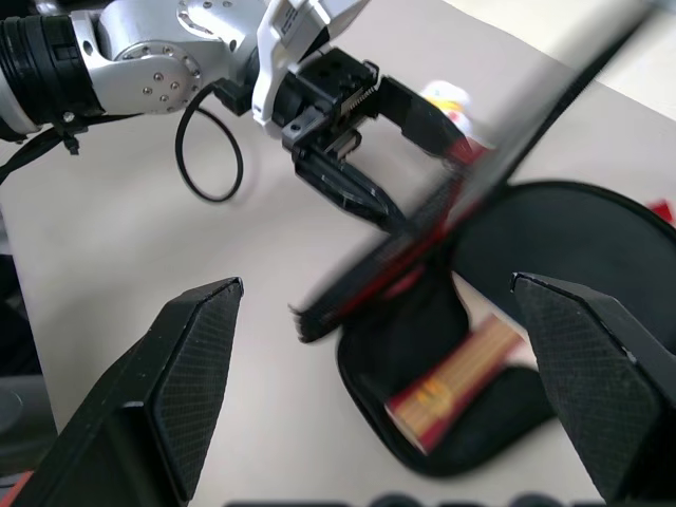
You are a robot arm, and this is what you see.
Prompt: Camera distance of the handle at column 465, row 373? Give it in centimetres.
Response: 26.0 centimetres

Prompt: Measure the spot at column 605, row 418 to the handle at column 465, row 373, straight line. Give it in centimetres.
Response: 20.0 centimetres

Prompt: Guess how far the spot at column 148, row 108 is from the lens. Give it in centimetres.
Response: 26.2 centimetres

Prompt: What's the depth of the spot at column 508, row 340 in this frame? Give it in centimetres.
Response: 27.0 centimetres

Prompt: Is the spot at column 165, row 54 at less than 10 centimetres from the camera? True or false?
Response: false

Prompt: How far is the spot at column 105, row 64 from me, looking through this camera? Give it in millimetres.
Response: 231 millimetres

